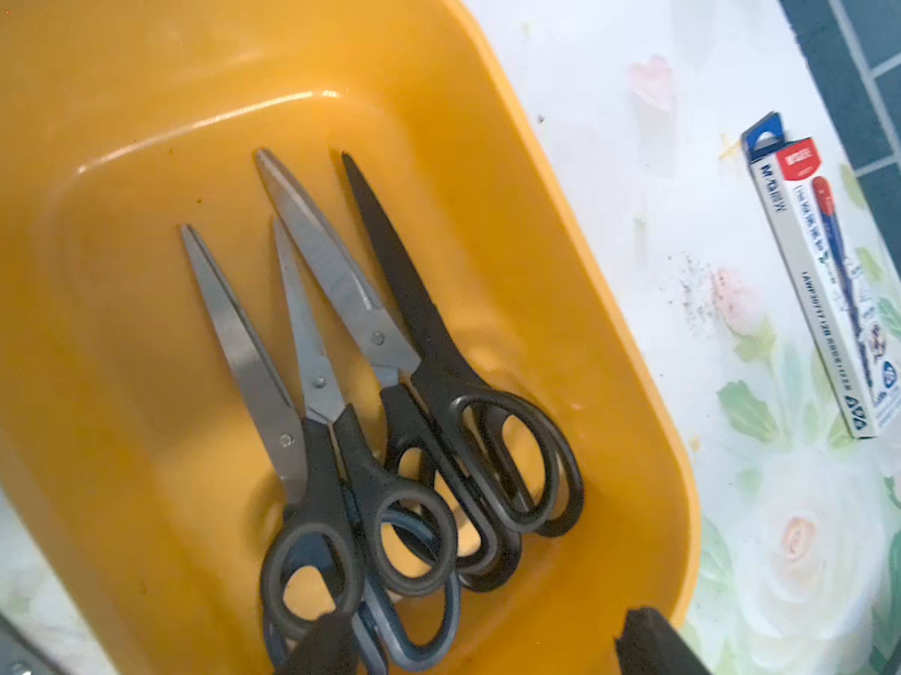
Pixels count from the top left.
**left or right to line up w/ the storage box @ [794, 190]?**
Right.

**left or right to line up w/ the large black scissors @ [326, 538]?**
Left.

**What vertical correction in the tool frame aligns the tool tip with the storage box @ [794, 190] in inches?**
0.8in up.

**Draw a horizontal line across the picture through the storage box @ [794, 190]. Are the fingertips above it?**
No.

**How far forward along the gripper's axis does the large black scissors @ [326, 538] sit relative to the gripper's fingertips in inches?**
About 2.1in.

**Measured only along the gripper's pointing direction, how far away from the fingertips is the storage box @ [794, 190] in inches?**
About 9.6in.

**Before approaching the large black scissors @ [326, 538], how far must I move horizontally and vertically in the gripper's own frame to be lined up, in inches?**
2.0in left; 1.6in down.

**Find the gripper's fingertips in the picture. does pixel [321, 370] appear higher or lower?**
Higher.

